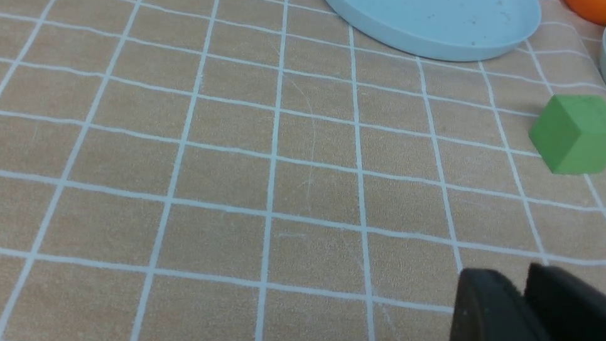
<question>How far does the camera sit from the point at (231, 244) (metres)?</question>
<answer>0.255 metres.</answer>
<question>the depth at the point at (294, 284) (metres)?</question>
<answer>0.248 metres.</answer>
<question>What margin of depth does the point at (576, 269) have over the point at (259, 281) (metres)?</question>
<answer>0.048 metres.</answer>
<question>How much distance separates the camera from the point at (326, 185) (metres)?</question>
<answer>0.294 metres.</answer>
<question>How far is it from the point at (259, 281) over to the point at (316, 330) (metres)?</question>
<answer>0.032 metres.</answer>
<question>the depth at the point at (316, 330) (metres)?</question>
<answer>0.236 metres.</answer>
